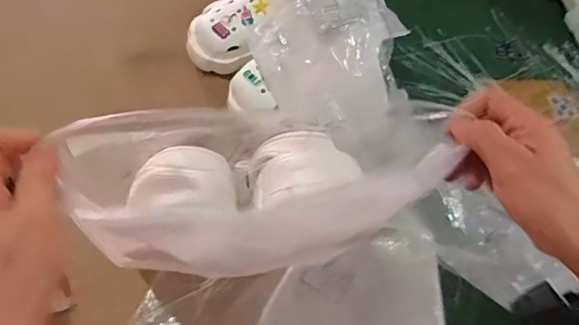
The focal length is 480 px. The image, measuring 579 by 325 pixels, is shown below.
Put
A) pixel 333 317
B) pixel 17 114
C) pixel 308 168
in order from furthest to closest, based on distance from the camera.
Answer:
pixel 17 114, pixel 333 317, pixel 308 168

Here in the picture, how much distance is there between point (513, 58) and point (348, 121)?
0.429 m

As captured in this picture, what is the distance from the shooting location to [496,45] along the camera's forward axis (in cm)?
90.8

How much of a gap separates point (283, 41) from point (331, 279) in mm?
318

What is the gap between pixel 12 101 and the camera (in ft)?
2.375

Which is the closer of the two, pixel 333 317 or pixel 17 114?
pixel 333 317

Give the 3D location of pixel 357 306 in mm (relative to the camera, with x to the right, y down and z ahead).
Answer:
(80, 178, 633)

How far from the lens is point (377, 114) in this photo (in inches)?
25.40

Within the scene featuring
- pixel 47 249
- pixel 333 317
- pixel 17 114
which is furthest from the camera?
pixel 17 114

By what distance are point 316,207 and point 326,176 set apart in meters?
0.026

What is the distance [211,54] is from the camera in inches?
27.89

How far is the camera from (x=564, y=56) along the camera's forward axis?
90.6 centimetres

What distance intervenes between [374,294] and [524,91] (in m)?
0.483

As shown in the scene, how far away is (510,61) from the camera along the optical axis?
2.964ft

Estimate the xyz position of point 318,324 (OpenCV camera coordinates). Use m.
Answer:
(0.031, 0.197, 0.617)

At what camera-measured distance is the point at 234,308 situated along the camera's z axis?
624mm

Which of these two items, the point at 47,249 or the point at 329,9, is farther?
the point at 329,9

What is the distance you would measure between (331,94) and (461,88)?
289 millimetres

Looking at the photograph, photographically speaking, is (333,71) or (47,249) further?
(333,71)

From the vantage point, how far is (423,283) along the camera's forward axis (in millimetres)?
643

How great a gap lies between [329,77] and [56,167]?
1.423 ft

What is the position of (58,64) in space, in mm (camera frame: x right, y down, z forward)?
(-395, -166, 761)

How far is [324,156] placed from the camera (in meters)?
0.410
